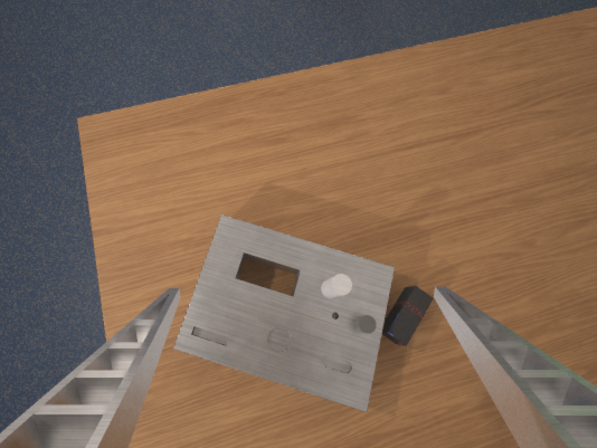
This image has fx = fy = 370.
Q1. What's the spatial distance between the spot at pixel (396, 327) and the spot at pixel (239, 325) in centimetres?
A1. 13.8

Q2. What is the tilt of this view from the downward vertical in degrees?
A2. 15

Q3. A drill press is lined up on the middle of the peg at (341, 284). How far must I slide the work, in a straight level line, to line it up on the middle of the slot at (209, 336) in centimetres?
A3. 11.1

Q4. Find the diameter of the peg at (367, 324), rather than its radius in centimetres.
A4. 1.4

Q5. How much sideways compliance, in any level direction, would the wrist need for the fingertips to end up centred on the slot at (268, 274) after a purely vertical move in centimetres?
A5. 2.8

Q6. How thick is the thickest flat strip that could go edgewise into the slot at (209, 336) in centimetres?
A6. 0.7

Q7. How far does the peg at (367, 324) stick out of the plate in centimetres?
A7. 1.3

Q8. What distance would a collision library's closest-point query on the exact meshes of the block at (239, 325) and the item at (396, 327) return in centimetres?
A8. 0.8

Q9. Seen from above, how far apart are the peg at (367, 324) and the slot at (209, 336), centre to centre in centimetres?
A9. 13.1

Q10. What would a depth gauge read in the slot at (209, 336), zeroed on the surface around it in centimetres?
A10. 0.8

